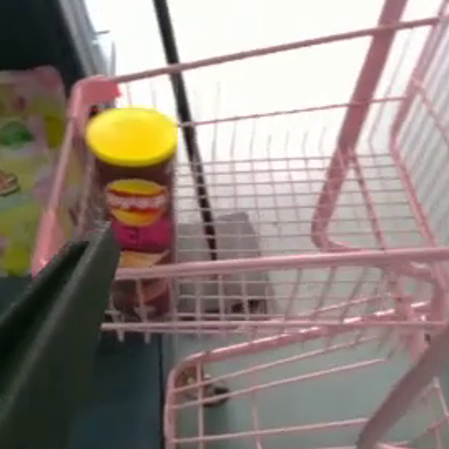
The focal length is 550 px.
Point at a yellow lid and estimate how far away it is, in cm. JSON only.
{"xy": [130, 135], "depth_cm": 41.1}
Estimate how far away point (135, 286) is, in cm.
49.8
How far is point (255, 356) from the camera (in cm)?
114.2
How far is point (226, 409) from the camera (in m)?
1.113
